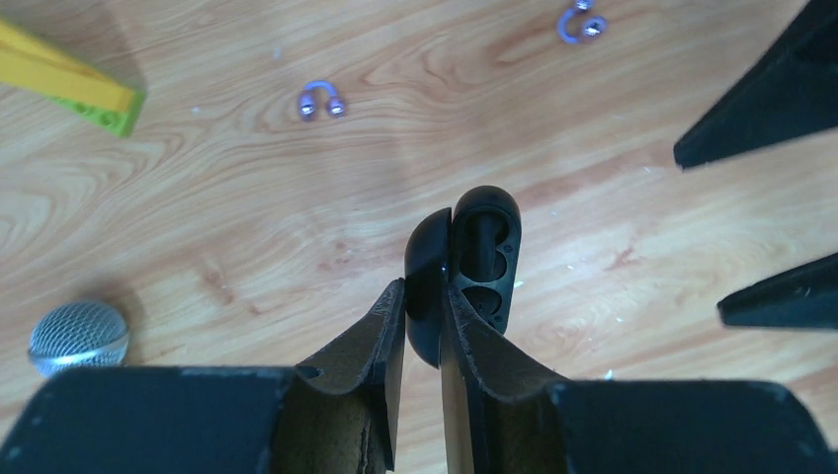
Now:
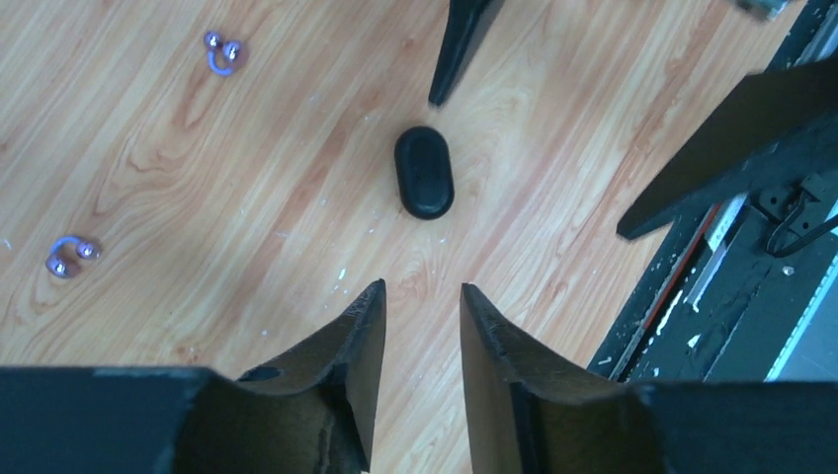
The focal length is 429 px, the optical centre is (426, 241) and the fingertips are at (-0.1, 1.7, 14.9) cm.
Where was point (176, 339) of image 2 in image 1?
[343, 234]
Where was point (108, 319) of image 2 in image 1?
[305, 176]
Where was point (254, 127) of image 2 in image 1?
[549, 105]
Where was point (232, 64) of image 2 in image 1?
[582, 38]
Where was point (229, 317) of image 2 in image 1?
[399, 249]
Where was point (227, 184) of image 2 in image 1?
[488, 137]
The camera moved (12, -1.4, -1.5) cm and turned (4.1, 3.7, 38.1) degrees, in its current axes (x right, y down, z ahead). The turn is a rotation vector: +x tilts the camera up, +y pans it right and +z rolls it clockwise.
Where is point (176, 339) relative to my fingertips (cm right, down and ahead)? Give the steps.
Match in image 1: (343, 234)
Lens distortion: small
Corrected for the turn = (343, 234) rotated by (-4.1, -3.7, -38.1) degrees = (339, 325)
Parallax in x = 339 - 176 = 163 px
Pixels from centre = 339 - 426 = -87 px
Depth = (focal length * move right - pixels from centre * move ahead) / parallax = (429 * 12 - (-87) * (-1.5)) / 163 = (5148 - 130.5) / 163 = 5017.5 / 163 = 30.8 cm
Right of the camera ~ -18.2 cm
Down from the camera ~ 7.1 cm
Offset = (right, down, depth) - fingertips = (-18.2, 7.1, 30.8) - (-0.1, 1.7, 14.9) = (-18.1, 5.4, 15.9) cm
Is that point where the fingertips would close? no
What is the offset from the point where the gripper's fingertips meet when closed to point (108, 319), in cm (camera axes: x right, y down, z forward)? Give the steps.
Match in image 1: (305, 176)
Lens distortion: small
Corrected for the turn = (305, 176) rotated by (-4.1, -3.7, -38.1) degrees = (272, 303)
Parallax in x = 272 - 108 = 164 px
Pixels from centre = 272 - 426 = -154 px
Depth = (focal length * move right - pixels from centre * move ahead) / parallax = (429 * 12 - (-154) * (-1.5)) / 164 = (5148 - 231) / 164 = 4917 / 164 = 30.0 cm
Right of the camera ~ -22.6 cm
Down from the camera ~ 5.6 cm
Offset = (right, down, depth) - fingertips = (-22.6, 5.6, 30.0) - (-0.1, 1.7, 14.9) = (-22.5, 3.9, 15.1) cm
Is that point where the fingertips would close? no
